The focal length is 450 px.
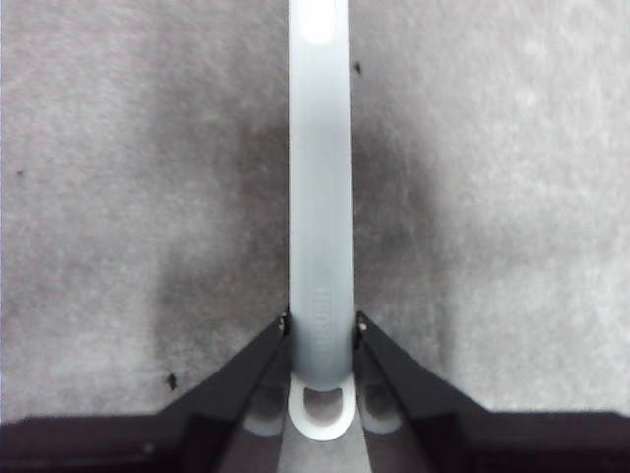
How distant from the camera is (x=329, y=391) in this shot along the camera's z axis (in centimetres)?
12.3

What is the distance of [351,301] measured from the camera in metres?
0.121

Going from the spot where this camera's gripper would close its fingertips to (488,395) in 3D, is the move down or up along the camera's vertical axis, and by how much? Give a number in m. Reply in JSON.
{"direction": "down", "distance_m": 0.026}

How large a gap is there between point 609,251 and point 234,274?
0.452 feet

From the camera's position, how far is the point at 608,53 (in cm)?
18.8

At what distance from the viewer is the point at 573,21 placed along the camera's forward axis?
0.189 meters

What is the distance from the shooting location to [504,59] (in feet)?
0.590

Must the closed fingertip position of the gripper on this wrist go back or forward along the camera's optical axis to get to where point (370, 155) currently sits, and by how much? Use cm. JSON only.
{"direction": "forward", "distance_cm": 2.9}

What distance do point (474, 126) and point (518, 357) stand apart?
8.5cm

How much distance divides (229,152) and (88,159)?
4.5 centimetres

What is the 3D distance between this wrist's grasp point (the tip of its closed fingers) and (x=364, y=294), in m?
0.024

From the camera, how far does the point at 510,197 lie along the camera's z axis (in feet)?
0.546

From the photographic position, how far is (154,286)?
0.462ft

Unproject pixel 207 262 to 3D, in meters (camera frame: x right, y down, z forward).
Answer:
(-0.037, 0.008, 0.145)

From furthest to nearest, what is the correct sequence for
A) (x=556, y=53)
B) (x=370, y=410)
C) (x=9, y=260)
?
(x=556, y=53), (x=9, y=260), (x=370, y=410)

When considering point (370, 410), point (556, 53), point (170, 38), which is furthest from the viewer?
point (556, 53)

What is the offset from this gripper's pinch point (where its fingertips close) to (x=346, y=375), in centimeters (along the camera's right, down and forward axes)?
(0.7, 1.0, -1.4)

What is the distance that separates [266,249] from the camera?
0.148 m

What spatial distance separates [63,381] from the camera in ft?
0.430

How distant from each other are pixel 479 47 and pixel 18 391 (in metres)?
0.199

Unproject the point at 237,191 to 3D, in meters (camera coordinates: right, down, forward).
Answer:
(-0.029, -0.015, 0.151)

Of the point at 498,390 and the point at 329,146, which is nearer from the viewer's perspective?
the point at 329,146

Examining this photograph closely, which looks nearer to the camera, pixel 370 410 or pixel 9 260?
pixel 370 410

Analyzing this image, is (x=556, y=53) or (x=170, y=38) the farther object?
(x=556, y=53)

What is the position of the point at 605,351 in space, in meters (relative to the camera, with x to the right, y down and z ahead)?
(0.100, 0.040, 0.159)

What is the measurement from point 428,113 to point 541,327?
8.7cm

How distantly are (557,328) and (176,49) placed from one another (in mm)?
167
